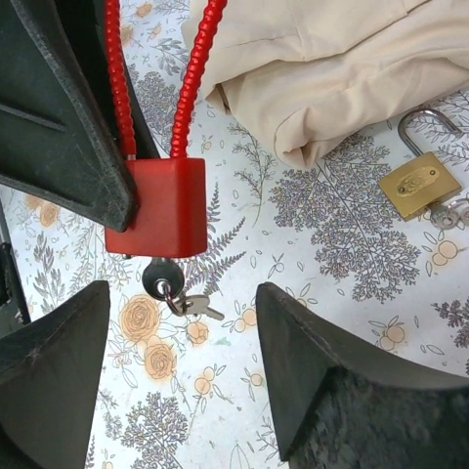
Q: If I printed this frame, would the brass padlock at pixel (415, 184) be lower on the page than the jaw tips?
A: no
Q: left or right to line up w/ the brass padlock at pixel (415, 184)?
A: right
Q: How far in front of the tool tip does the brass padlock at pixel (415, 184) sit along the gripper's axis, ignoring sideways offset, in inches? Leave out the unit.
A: 4.4
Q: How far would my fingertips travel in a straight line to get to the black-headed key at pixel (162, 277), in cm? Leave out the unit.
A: 1.1
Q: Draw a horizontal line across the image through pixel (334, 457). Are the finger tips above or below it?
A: above
